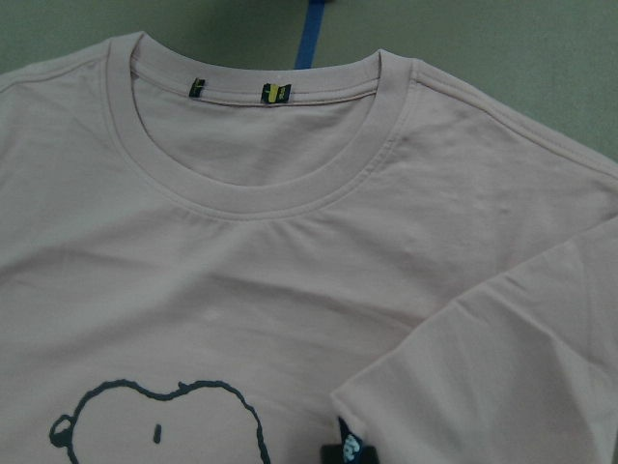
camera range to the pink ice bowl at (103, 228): no pink ice bowl in this image
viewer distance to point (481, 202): 0.229 metres
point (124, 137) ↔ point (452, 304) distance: 0.211 metres
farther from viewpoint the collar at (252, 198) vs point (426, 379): the collar at (252, 198)
